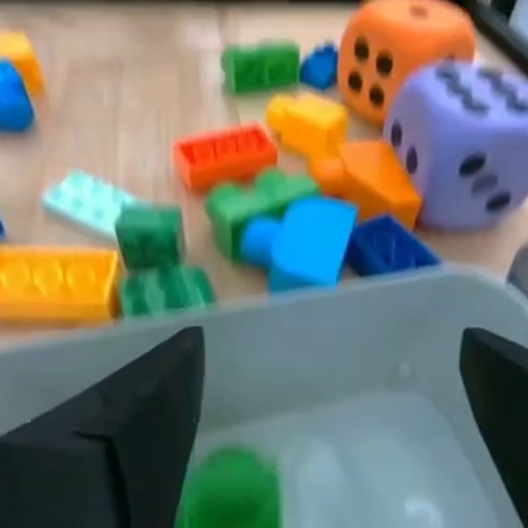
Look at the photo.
Lengthwise, the green block at (261, 66) comes in at around 3 in.
From the viewpoint of this photo, the bin at (336, 390) is 8 in away.
Between the bin at (336, 390) and the orange die at (404, 34), the distance is 10 in.
Of the green block at (261, 66) and the orange block at (222, 156), the lower depth value goes to the orange block.
